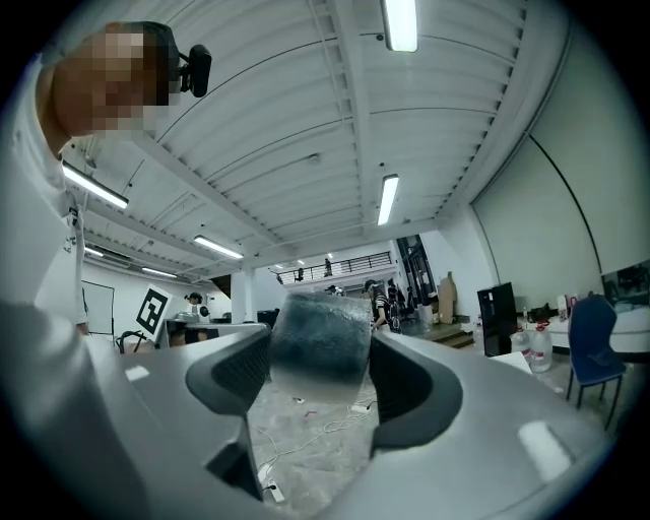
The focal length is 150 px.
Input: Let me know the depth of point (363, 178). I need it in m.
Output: Around 1.830 m.
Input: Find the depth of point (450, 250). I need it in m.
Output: 3.172 m, roughly.
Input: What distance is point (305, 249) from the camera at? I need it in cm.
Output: Somewhere near 418.9 cm.
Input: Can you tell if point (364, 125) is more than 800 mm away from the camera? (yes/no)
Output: yes
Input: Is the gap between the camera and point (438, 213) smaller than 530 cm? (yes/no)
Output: yes
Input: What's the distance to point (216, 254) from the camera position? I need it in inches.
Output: 145.8 in from the camera.
